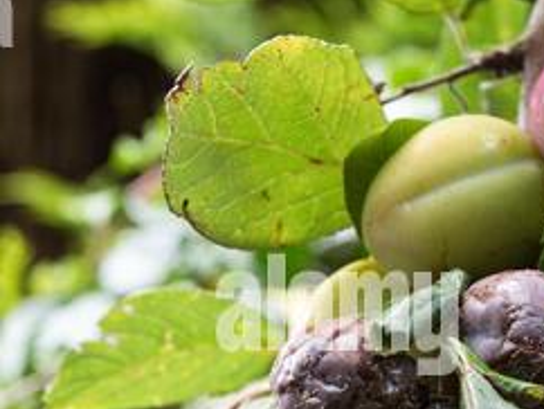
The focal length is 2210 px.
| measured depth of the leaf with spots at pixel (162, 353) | 685 millimetres |
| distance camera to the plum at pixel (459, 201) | 559 millimetres |
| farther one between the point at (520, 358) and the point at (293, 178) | the point at (293, 178) |
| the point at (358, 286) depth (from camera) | 573 millimetres |
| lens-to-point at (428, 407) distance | 521 millimetres |
